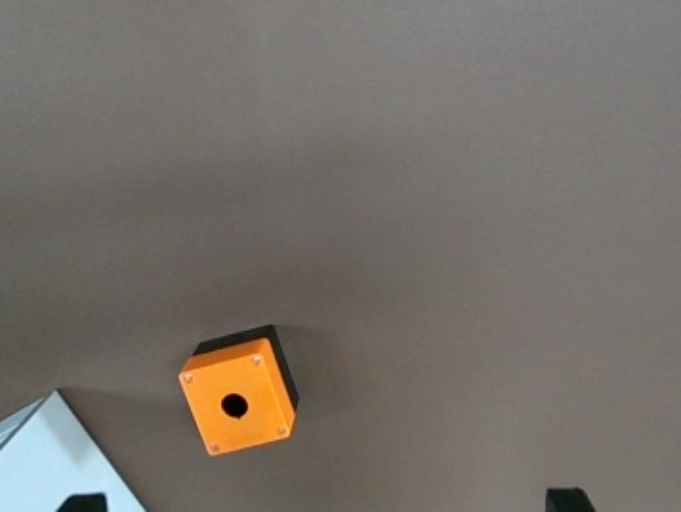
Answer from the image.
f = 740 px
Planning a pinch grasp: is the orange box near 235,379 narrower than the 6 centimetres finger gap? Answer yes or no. No
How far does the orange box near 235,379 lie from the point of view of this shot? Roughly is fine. Depth: 0.59 metres.
